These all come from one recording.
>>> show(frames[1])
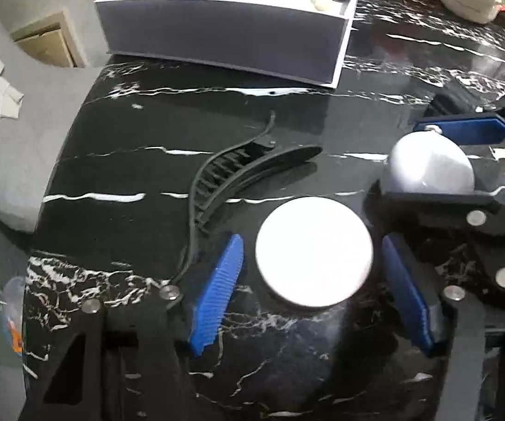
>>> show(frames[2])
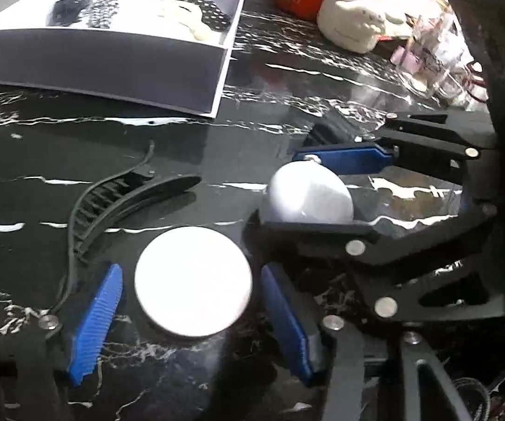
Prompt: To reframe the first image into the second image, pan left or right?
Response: Right.

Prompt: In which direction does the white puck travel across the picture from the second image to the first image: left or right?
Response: Right.

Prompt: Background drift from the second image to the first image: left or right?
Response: Right.

